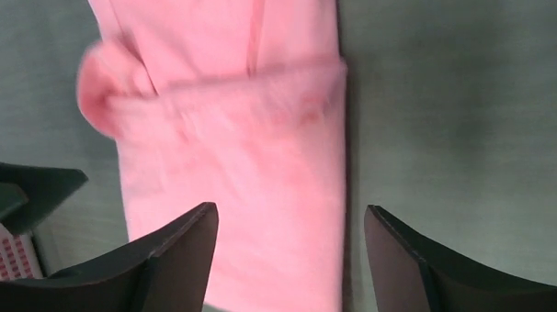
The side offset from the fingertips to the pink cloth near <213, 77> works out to 2 in left.
